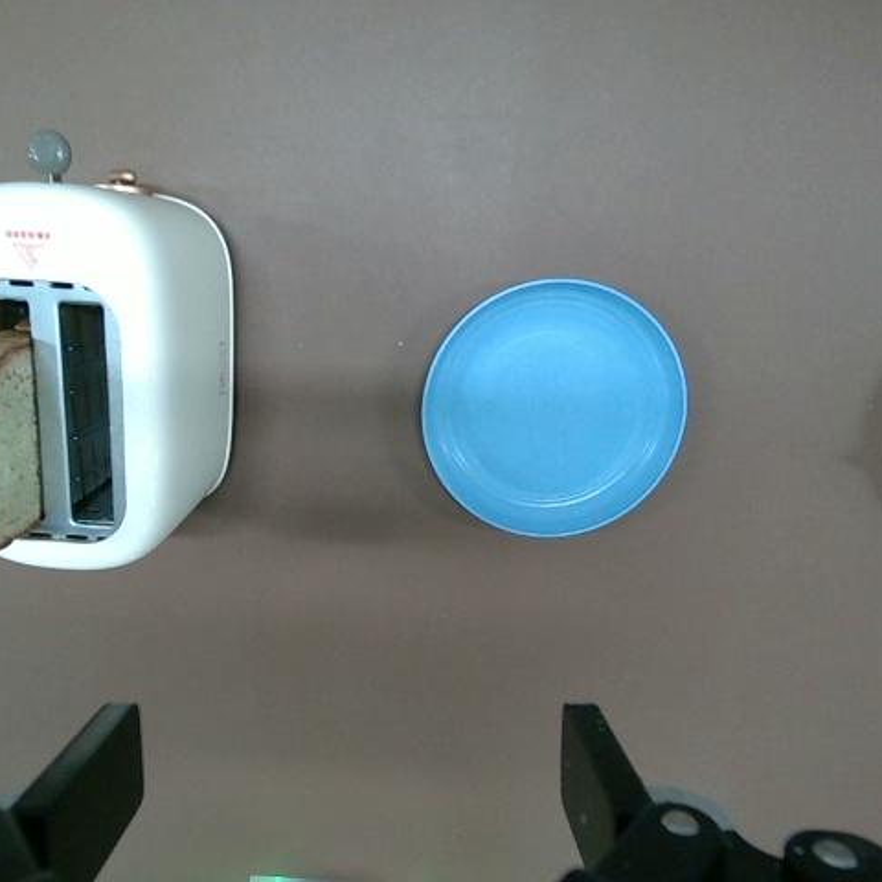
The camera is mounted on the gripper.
- To slide the toaster @ x=113, y=267 away from the centre of the photo, which side of it should I push, left or right?
1: left
2: right
- 2
- Suppose a grasp at the current spot misses the toaster @ x=113, y=267. Seen from the camera, which side of the empty grasp is the toaster @ x=113, y=267 on, left or right?
1: left
2: right
- 1
